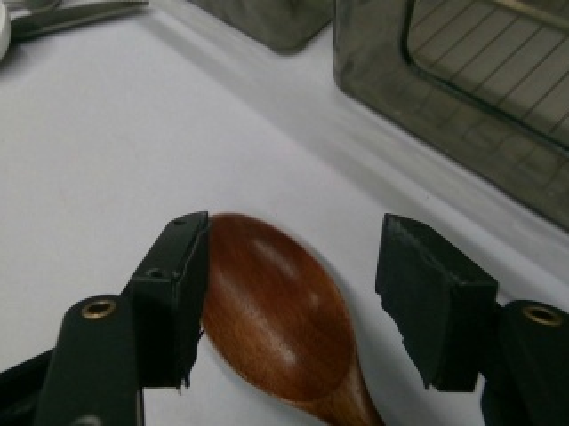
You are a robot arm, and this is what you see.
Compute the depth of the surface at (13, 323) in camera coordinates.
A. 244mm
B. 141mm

B

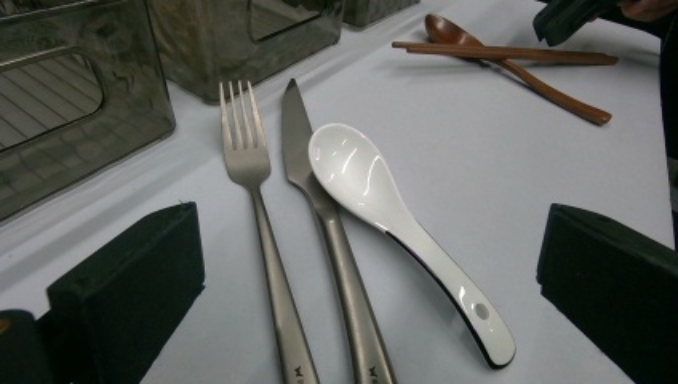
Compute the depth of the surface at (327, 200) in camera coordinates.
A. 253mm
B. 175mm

B

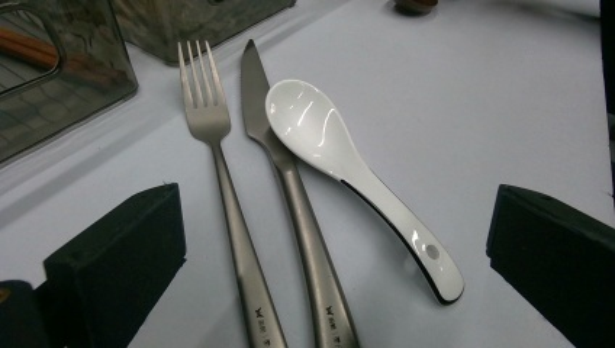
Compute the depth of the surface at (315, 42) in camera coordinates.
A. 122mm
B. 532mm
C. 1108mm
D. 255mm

D

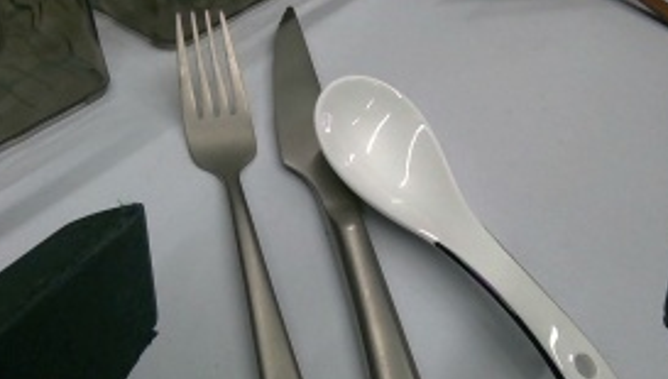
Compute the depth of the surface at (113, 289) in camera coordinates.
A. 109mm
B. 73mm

B

